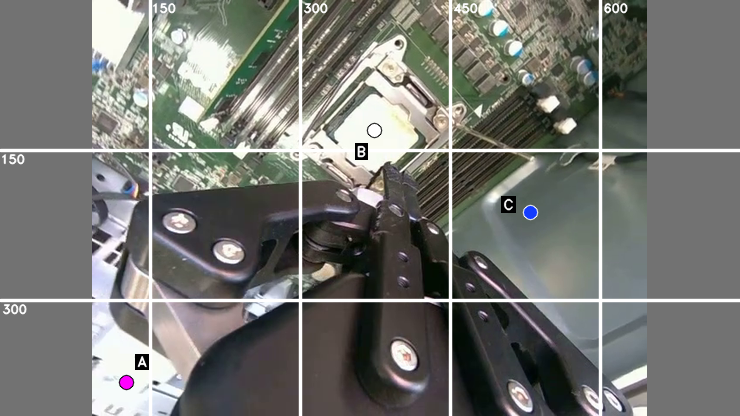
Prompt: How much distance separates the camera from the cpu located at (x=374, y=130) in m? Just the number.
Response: 0.216

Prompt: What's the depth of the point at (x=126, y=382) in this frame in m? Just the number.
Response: 0.228

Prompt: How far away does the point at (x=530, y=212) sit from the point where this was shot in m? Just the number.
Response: 0.215

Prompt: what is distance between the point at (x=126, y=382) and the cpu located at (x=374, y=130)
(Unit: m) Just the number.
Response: 0.235

